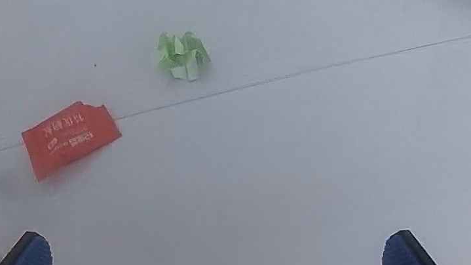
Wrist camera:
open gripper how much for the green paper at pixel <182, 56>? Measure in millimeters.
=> About 47 millimeters
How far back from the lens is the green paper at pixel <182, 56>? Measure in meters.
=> About 0.366 meters
